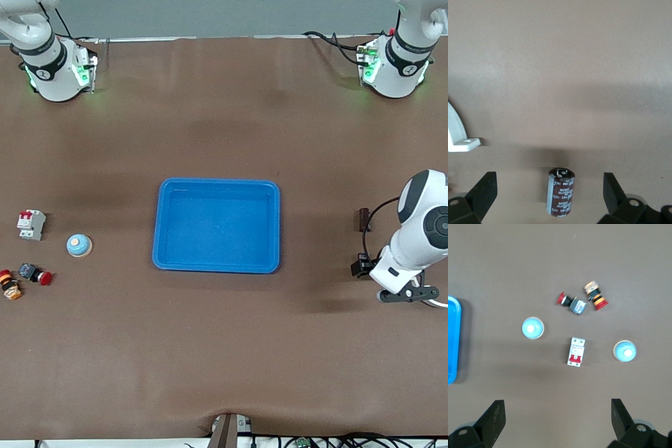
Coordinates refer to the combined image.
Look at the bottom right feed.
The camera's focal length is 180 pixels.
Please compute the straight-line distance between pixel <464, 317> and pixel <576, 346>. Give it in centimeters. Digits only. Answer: 35.3
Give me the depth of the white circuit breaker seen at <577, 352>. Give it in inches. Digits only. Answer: 18.8
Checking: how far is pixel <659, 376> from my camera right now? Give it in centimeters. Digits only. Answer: 53.2
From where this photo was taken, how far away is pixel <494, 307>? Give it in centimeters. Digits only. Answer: 55.0
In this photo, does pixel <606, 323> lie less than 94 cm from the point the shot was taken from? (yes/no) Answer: yes
